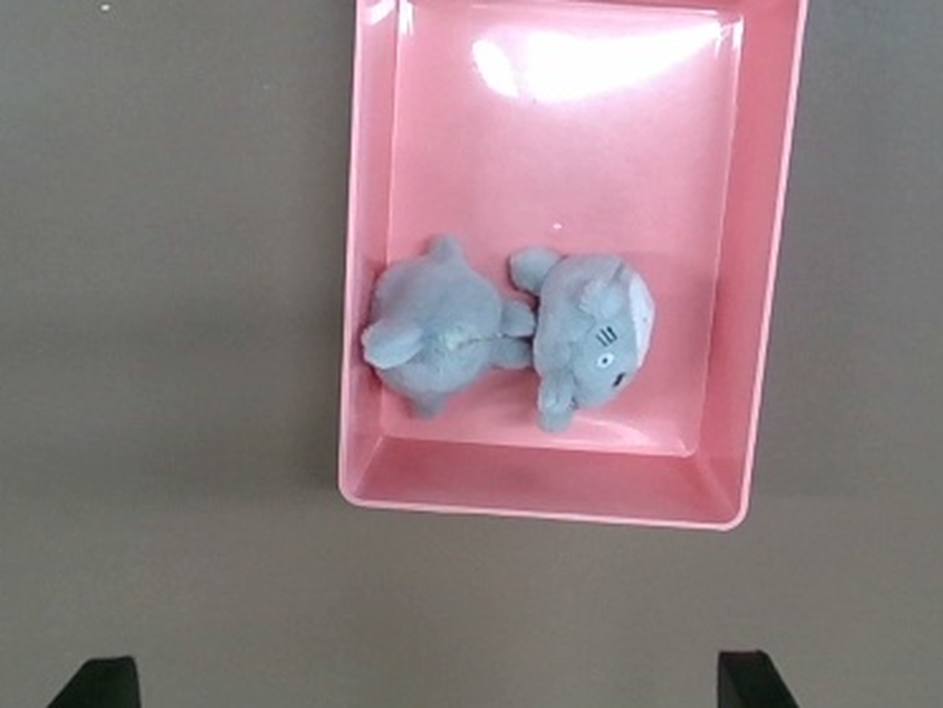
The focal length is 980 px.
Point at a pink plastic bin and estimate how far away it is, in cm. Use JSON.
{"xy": [565, 97], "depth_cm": 62.7}
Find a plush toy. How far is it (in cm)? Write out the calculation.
Location: (597, 309)
Endpoints: (575, 257), (604, 401)
Span in pixels = sqrt((604 - 575)**2 + (401 - 257)**2) = 147 px
Real span ~ 8.9 cm
Distance from the camera = focal length * real span / span in pixels = 980 * 8.9 / 147 = 59.3 cm
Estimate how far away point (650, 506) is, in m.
0.60
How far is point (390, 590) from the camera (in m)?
0.70
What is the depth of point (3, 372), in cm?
67.3
